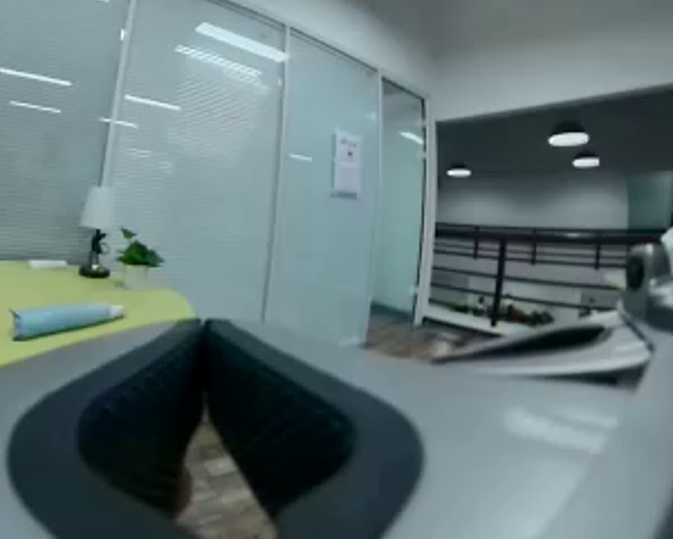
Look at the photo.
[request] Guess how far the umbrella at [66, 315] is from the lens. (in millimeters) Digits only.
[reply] 645
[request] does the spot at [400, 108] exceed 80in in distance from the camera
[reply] Yes.
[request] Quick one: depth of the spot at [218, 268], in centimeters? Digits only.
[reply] 192.6
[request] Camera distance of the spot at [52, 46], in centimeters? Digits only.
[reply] 91.9
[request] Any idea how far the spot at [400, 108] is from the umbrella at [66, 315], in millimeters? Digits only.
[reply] 3351
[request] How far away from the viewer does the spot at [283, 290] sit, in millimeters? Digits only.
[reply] 2355
